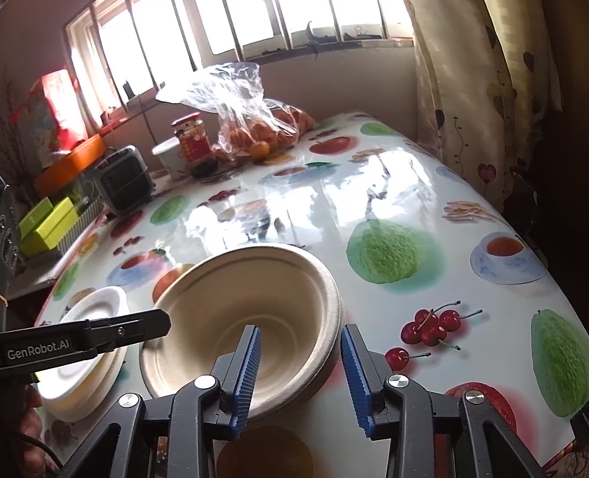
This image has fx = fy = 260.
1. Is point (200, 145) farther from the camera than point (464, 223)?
Yes
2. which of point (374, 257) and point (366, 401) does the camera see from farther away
Point (374, 257)
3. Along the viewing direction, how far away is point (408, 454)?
41 millimetres
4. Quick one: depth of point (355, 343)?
99 millimetres
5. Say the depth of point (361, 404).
70 millimetres
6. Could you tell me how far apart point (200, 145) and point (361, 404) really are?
527 millimetres
